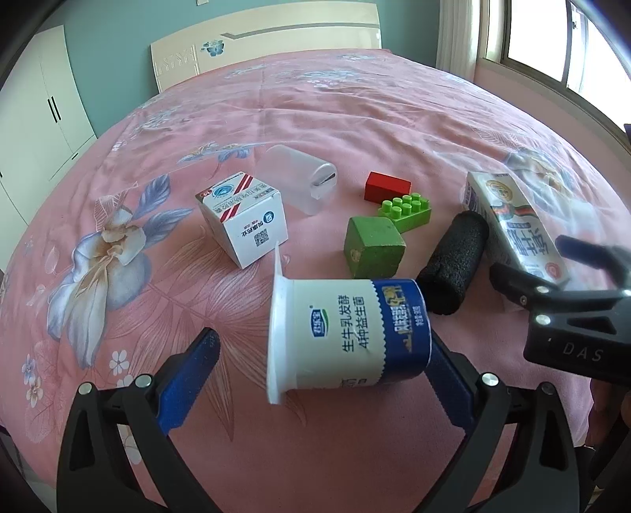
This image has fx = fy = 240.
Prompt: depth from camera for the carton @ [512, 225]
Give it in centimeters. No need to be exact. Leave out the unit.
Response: 13

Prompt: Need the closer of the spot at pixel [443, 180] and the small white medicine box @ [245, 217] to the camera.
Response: small white medicine box @ [245, 217]

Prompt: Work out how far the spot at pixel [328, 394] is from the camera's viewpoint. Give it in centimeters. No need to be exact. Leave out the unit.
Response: 11

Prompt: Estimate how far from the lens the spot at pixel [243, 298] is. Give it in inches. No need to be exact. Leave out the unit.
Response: 6

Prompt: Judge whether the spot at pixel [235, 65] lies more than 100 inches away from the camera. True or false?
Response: False

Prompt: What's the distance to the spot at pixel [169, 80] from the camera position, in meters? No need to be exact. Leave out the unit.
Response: 1.19

